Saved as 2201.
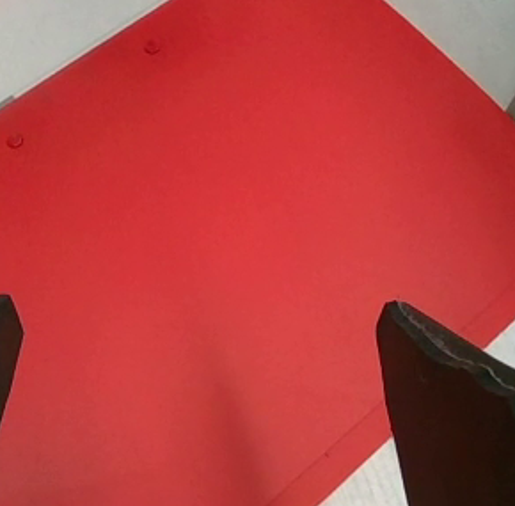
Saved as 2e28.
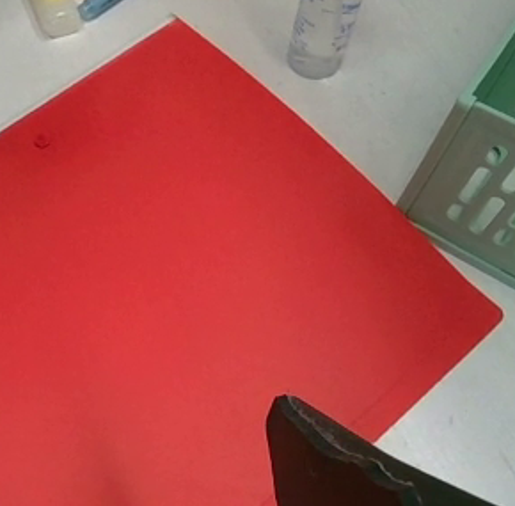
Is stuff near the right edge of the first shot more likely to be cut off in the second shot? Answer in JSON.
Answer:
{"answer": "no"}
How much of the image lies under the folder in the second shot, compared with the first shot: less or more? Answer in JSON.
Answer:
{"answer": "less"}
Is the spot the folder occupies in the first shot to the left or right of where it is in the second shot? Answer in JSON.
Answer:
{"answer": "right"}
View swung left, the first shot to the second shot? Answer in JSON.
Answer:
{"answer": "no"}
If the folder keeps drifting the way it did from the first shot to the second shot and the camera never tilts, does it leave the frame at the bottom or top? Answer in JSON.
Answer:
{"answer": "bottom"}
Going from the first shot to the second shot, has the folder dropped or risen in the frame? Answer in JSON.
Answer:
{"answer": "dropped"}
